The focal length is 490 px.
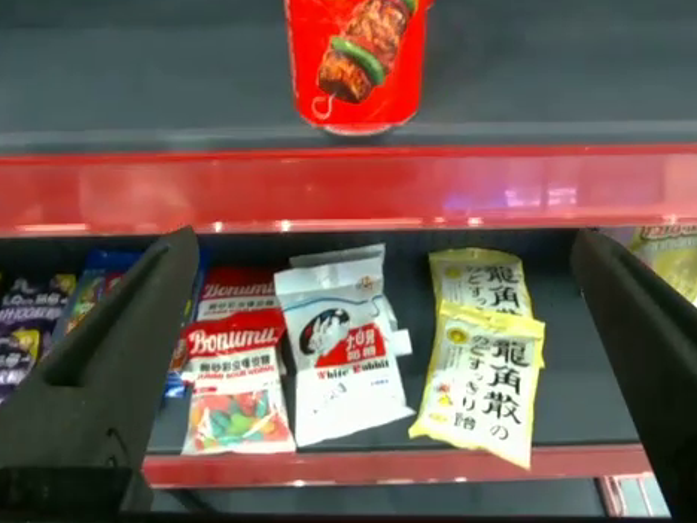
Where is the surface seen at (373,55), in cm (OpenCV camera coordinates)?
(1.1, -8.8, 21.0)

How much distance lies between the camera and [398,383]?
1.937 feet

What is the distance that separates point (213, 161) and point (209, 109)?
4.2 cm

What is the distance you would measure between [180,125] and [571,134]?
195 mm

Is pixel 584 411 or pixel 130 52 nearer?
pixel 130 52

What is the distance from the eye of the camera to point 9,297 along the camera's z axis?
696 mm

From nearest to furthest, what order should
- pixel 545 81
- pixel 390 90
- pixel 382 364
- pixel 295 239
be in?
1. pixel 390 90
2. pixel 545 81
3. pixel 382 364
4. pixel 295 239

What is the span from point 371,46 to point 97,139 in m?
0.14

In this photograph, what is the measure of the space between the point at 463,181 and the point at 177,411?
48.5 centimetres

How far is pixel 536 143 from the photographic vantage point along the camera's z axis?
24.1cm

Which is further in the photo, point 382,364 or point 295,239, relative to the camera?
point 295,239

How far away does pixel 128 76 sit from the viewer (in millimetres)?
294

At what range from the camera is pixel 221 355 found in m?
0.60

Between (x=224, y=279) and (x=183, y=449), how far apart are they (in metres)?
0.24

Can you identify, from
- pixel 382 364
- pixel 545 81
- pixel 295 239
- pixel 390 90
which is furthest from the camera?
pixel 295 239

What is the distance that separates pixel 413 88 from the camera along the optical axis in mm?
231

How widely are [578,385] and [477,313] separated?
15.0 cm

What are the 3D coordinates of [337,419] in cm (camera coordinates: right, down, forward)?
(-1.3, 18.4, 57.0)

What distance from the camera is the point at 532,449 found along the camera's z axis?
0.57 m

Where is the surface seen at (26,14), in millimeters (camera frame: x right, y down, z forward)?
(-244, -187, 368)

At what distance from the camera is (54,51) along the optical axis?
323 mm

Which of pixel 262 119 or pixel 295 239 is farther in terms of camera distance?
pixel 295 239

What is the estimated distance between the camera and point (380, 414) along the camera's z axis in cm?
57.4
